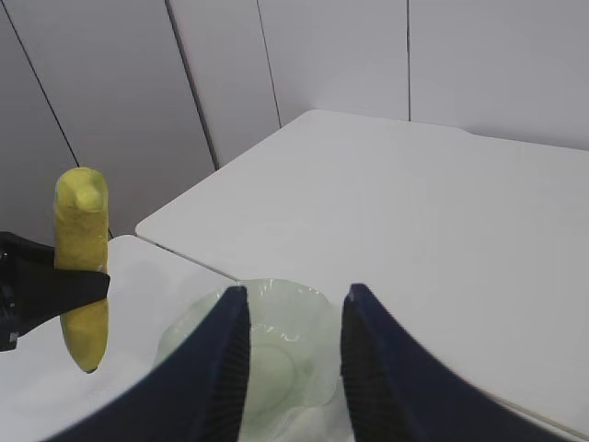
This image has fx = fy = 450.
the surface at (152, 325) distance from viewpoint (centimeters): 64
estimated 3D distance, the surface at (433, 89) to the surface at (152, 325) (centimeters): 74
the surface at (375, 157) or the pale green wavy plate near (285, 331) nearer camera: pale green wavy plate near (285, 331)
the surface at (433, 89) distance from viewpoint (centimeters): 99
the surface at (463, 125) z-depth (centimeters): 99
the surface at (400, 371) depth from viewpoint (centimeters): 8
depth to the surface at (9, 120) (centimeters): 120
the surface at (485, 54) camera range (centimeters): 88
